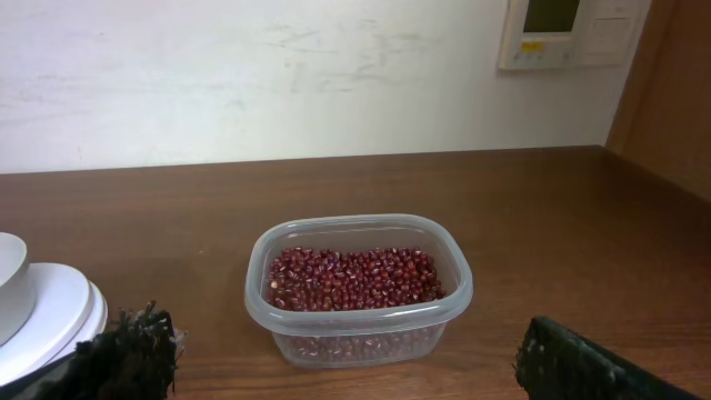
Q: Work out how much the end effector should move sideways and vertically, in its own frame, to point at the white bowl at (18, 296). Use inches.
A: Left by 9.2 in / down by 3.7 in.
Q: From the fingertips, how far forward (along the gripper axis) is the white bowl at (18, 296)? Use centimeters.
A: 12.6 cm.
